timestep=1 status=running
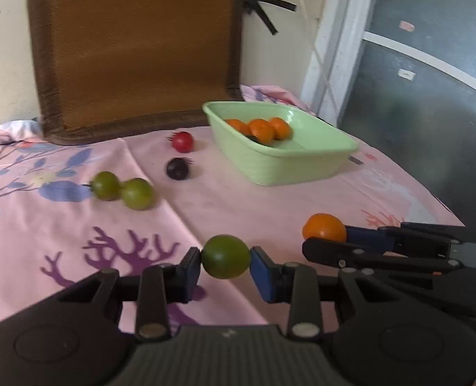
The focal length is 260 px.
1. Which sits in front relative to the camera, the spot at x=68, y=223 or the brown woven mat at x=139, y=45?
the spot at x=68, y=223
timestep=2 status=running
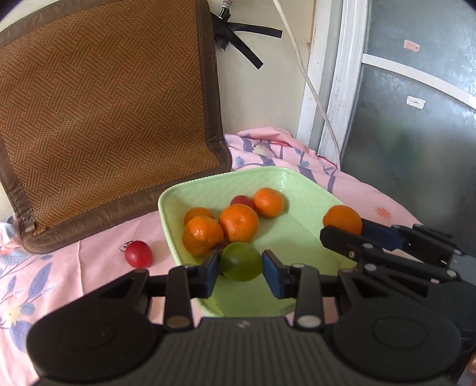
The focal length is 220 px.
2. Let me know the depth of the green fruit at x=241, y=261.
13.6 cm
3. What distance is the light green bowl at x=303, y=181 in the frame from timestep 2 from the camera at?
25.8 cm
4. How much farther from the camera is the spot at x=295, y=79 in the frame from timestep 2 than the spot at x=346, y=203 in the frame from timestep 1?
15.1 cm
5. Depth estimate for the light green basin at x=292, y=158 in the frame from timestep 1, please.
25.2 cm
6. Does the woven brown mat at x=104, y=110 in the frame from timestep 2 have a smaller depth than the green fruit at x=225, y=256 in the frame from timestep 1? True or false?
false
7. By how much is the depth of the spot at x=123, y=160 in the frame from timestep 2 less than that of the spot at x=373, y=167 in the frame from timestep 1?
10.3 cm
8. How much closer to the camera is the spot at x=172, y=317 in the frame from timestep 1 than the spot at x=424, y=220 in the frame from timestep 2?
22.3 cm
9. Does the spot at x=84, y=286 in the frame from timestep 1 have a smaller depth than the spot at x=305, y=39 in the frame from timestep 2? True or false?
true
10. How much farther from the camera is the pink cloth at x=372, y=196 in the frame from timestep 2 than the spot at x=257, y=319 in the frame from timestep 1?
18.2 cm
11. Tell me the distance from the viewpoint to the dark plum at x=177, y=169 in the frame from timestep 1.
25.6 cm
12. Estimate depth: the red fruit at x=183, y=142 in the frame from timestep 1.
30.9 cm
